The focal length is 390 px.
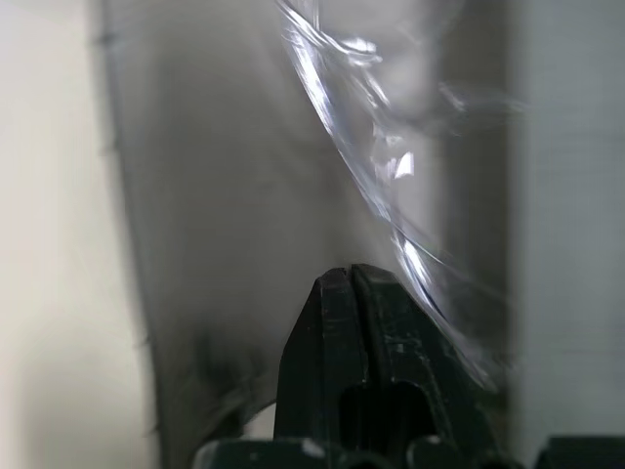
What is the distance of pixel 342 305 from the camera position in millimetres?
74

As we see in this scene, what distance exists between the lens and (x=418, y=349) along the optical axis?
64 mm

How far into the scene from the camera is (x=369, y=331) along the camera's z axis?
69mm

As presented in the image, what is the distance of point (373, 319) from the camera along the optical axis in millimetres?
70

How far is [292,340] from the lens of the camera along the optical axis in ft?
0.225

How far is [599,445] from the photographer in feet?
0.166

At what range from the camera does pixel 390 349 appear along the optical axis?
6.4cm

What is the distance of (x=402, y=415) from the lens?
0.060 meters

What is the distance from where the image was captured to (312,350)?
0.065 m
